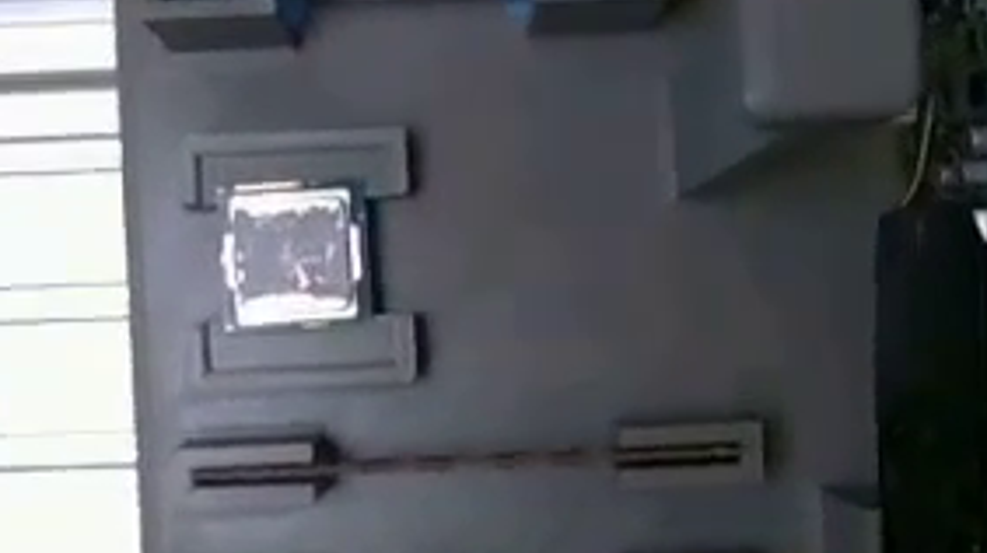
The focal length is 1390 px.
**Question:** Determine the physical width of the square CPU chip at (292, 250). Measure in m. Roughly is fine.
**Answer:** 0.04 meters.

**Question:** Say the depth of the square CPU chip at (292, 250).
[A] 0.64 meters [B] 0.35 meters
**Answer:** [B]

